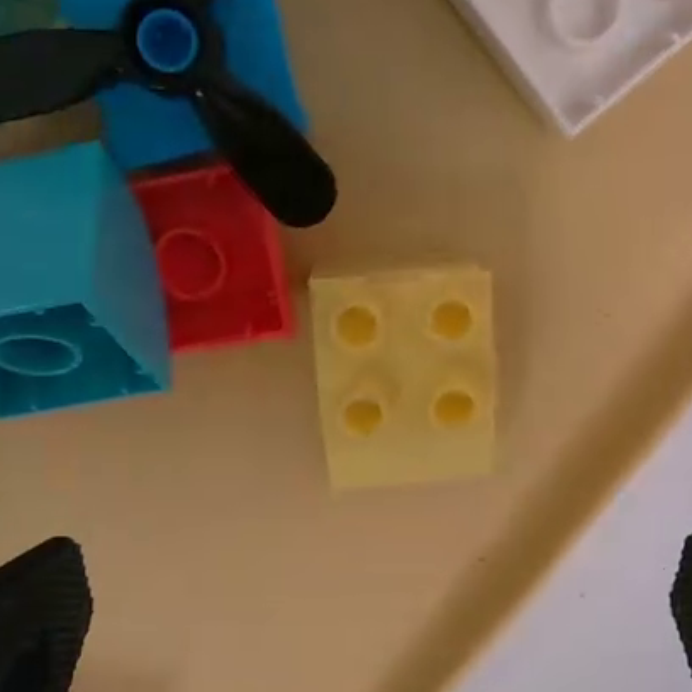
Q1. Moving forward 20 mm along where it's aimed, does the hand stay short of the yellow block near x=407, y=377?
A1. Yes.

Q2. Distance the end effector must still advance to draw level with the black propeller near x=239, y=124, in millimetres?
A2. Looks like 38 mm.

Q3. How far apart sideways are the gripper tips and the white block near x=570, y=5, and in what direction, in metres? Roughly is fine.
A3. 0.03 m right, roughly.

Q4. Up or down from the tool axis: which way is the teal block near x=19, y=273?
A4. Move the gripper up.

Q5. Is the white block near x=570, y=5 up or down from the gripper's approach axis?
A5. Move up.

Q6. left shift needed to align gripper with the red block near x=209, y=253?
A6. Yes.

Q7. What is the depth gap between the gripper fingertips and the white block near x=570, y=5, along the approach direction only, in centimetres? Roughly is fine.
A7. 6 cm ahead.

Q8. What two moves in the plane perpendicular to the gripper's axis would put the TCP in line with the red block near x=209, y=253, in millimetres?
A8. The gripper should go 32 mm left and 32 mm up.

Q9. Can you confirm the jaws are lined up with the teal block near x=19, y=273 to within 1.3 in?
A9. No.

